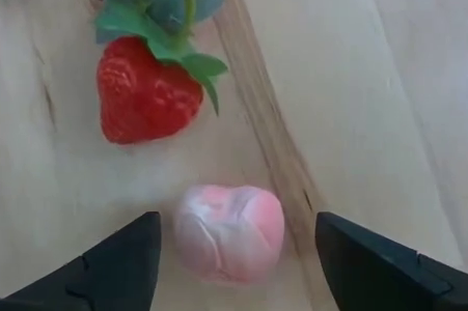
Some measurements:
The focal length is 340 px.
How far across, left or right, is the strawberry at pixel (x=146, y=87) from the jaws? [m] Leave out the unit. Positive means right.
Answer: -0.029
